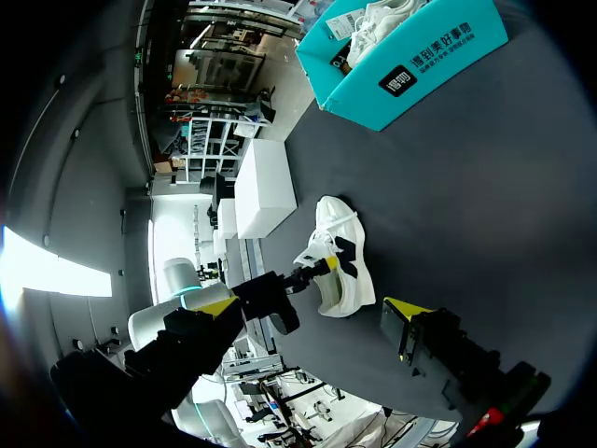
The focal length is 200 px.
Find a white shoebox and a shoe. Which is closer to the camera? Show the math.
White shoebox: at (264, 193), depth ~ 63.2 cm
Shoe: at (337, 238), depth ~ 41.8 cm
Compare the depths: 41.8 < 63.2
Closer: shoe
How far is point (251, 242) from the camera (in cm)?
130.5
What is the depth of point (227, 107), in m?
2.654
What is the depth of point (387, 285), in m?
0.379
